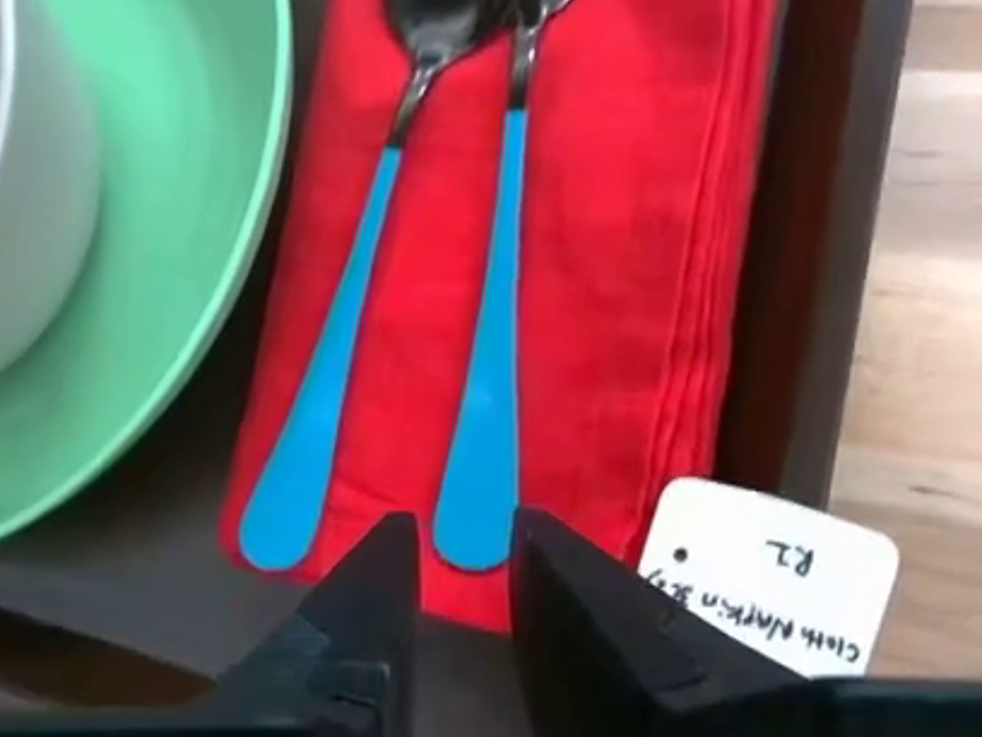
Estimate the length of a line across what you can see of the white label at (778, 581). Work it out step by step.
True size ≈ 4.8 cm
Edges: (647, 538), (882, 616)
Size in pixels = √((882 - 647)² + (616 - 538)²) = 248 px
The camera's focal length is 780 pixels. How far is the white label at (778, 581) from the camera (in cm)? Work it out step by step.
Distance = focal length × true size / size in pixels = 780 × 4.8 / 248 = 15.1 cm
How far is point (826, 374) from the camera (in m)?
0.164
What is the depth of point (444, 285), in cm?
20.1
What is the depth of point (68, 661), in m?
0.224
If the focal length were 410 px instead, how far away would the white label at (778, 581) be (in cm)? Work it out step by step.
Distance = focal length × true size / size in pixels = 410 × 4.8 / 248 = 7.9 cm
